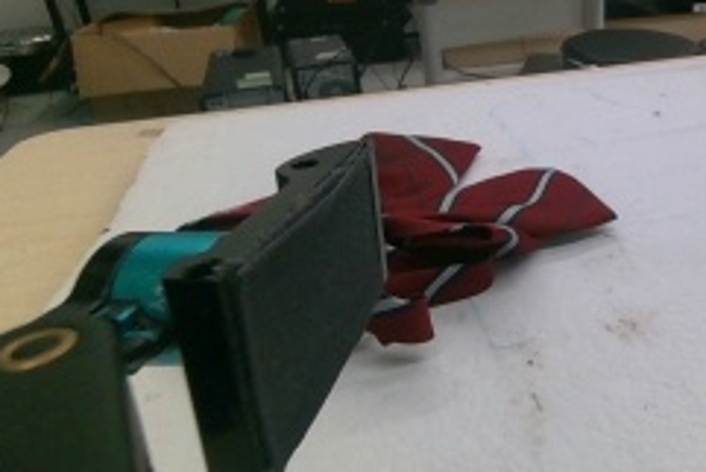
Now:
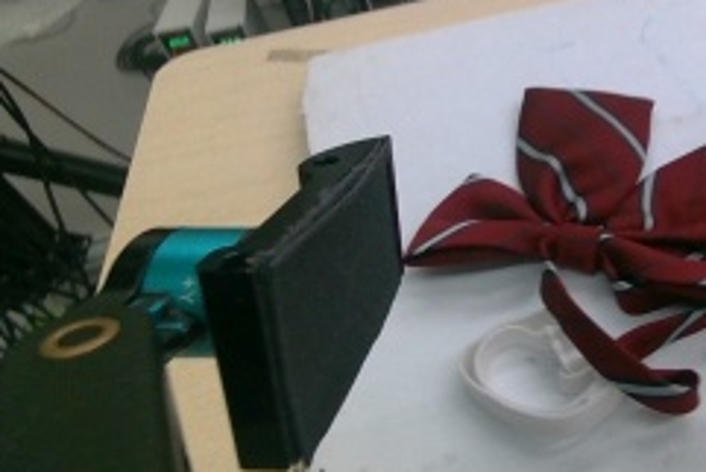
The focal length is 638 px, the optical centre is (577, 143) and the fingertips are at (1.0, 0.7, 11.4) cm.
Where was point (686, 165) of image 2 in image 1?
[492, 183]
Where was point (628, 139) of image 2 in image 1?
[444, 166]
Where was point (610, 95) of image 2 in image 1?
[440, 139]
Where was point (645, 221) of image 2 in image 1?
[437, 216]
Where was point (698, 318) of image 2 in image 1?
[453, 274]
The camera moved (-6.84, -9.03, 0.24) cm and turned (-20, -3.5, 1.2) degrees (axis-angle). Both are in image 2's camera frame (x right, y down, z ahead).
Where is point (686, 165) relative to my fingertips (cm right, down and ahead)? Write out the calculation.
Match in image 1: (492, 183)
Lens distortion: small
With the camera's turn undone = (492, 183) rotated by (20, 3.5, -1.2) degrees = (528, -43)
Parallax in y = -43 - 165 = -208 px
Pixels from centre = -43 - 143 = -186 px
Depth = (focal length * move down - pixels from centre * move ahead) / parallax = (638 * (-9.03) - (-186) * 0.24) / (-208) = (-5761.14 - (-44.64)) / (-208) = -5716.5 / (-208) = 27.5 cm
Right of the camera = (x - centre x) * depth / focal length = (686 - 577) * 27.5 / 638 = 4.7 cm
Down from the camera = (y - centre y) * depth / focal length = (165 - 143) * 27.5 / 638 = 0.9 cm
Offset = (right, down, depth) - fingertips = (4.7, 0.9, 27.5) - (1.0, 0.7, 11.4) = (3.7, 0.2, 16.1) cm
Is that point where the fingertips would close? no
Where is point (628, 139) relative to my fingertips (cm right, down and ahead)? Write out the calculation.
Match in image 1: (444, 166)
Lens distortion: small
With the camera's turn undone = (444, 166) rotated by (20, 3.5, -1.2) degrees = (477, -60)
Parallax in y = -60 - 139 = -199 px
Pixels from centre = -60 - 143 = -203 px
Depth = (focal length * move down - pixels from centre * move ahead) / parallax = (638 * (-9.03) - (-203) * 0.24) / (-199) = (-5761.14 - (-48.72)) / (-199) = -5712.42 / (-199) = 28.7 cm
Right of the camera = (x - centre x) * depth / focal length = (628 - 577) * 28.7 / 638 = 2.3 cm
Down from the camera = (y - centre y) * depth / focal length = (139 - 143) * 28.7 / 638 = -0.2 cm
Offset = (right, down, depth) - fingertips = (2.3, -0.2, 28.7) - (1.0, 0.7, 11.4) = (1.3, -0.9, 17.3) cm
Is that point where the fingertips would close? no
